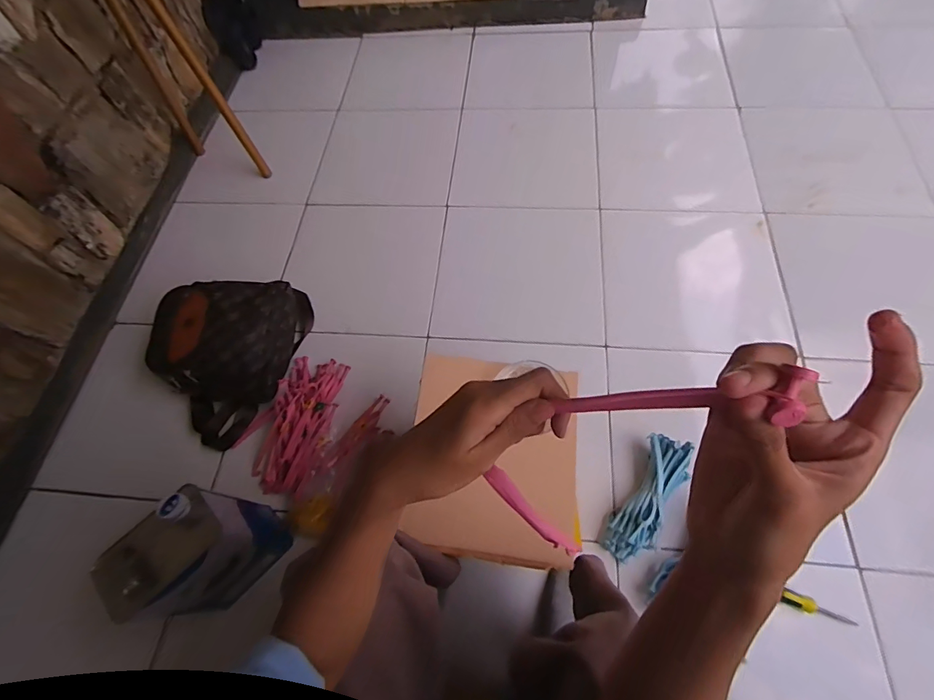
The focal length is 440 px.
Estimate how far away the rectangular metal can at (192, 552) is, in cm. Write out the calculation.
Endpoints: (115, 622), (253, 501)
Actual size ≈ 29.5 cm
Size in the image = √((253 − 115)² + (622 − 501)²) = 184 px
Distance = focal length × actual size / size in the image = 440 × 29.5 / 184 = 70.5 cm
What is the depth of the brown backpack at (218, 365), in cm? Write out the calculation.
Endpoints: (225, 281), (225, 451)
Actual size ≈ 35.6 cm
Size in the image = 451 − 281 = 170 px
Distance = focal length × actual size / size in the image = 440 × 35.6 / 170 = 92.1 cm
